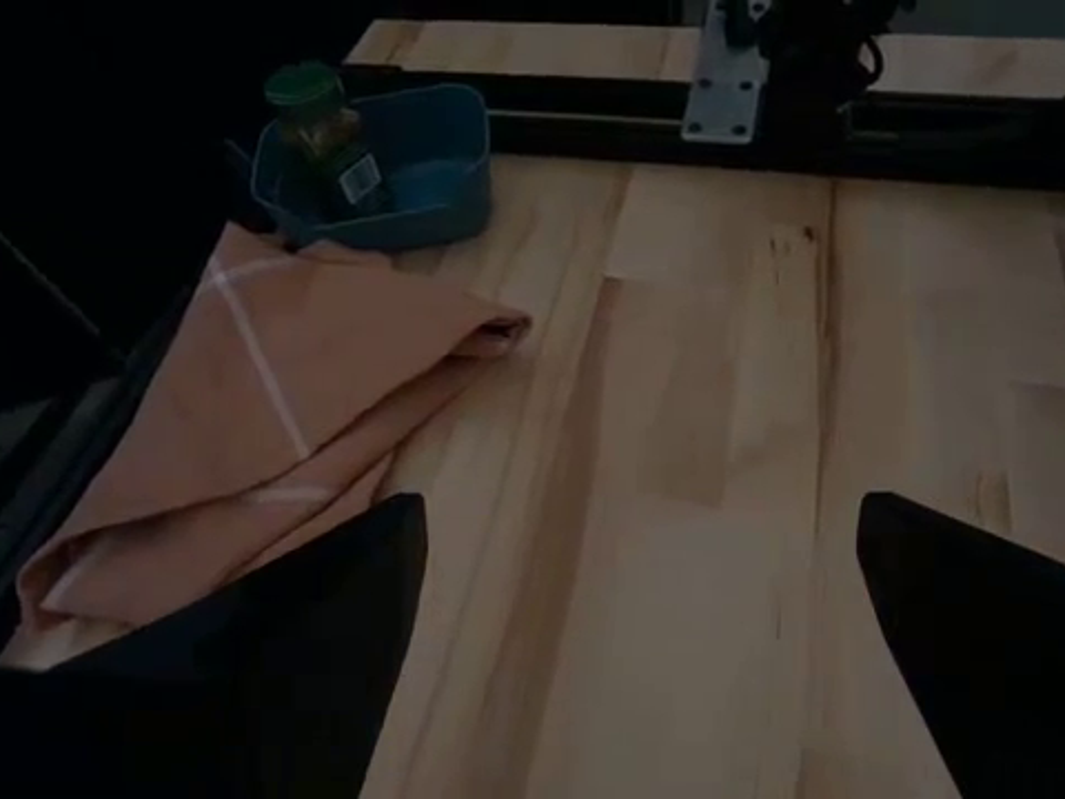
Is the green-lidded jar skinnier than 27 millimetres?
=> no
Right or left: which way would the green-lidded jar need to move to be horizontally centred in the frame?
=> right
